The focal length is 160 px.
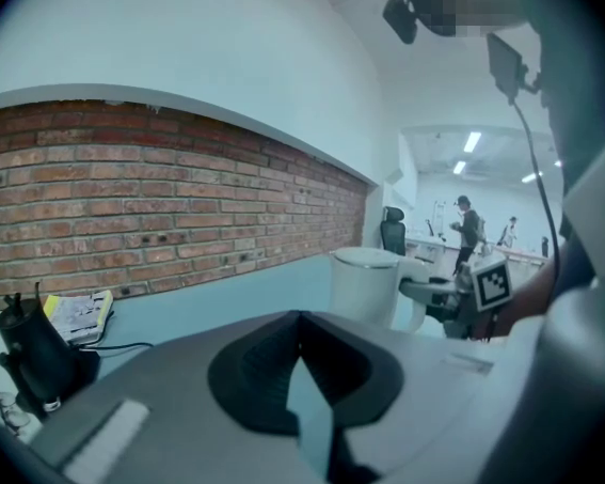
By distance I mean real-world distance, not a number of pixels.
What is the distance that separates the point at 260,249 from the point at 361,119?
4.286 feet

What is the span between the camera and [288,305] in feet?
1.81

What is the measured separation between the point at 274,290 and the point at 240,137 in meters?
0.67

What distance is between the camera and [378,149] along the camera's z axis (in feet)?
4.80

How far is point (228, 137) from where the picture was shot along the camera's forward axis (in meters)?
0.56

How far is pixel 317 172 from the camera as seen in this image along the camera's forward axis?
101.4 cm

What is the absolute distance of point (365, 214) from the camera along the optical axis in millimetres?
1767

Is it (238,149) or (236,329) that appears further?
(238,149)

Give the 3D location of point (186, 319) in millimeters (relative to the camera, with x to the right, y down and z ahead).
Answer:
(-339, 233, 385)

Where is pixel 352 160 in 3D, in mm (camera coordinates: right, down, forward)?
(371, -592, 1078)

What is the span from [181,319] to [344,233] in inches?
52.71

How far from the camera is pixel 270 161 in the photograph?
73.5 cm

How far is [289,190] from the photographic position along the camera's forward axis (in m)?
0.87

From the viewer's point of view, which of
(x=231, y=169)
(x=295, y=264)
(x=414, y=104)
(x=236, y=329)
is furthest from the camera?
(x=414, y=104)

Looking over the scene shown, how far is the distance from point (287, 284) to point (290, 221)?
0.38 metres

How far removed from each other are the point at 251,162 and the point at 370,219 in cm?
148.2

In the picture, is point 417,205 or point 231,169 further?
point 417,205

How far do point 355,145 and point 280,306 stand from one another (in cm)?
120.3

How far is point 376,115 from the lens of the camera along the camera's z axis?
1344mm

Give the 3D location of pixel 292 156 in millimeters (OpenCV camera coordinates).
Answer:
(-51, -479, 834)

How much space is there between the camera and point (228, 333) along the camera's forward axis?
0.08 meters

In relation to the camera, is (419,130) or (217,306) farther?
(419,130)

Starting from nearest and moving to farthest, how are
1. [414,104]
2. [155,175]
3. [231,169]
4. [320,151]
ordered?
[155,175] < [231,169] < [320,151] < [414,104]
